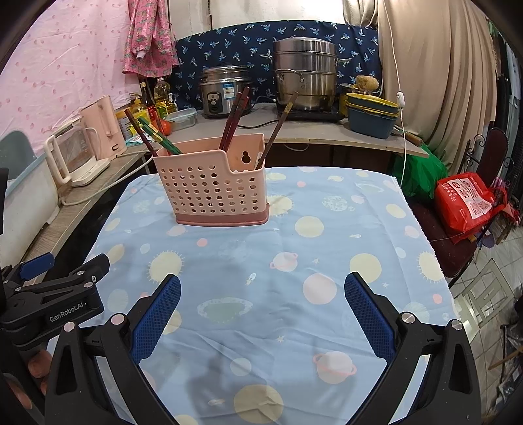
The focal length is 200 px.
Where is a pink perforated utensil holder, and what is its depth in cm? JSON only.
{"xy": [212, 193], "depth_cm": 32.2}
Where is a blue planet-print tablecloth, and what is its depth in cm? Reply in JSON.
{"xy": [278, 261], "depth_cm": 29.6}
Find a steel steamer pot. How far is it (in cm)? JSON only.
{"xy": [303, 75], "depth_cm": 61.6}
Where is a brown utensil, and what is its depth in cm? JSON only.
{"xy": [277, 129], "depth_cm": 29.4}
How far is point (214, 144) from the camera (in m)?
0.33
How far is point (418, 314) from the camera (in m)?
0.20
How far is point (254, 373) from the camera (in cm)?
17.9
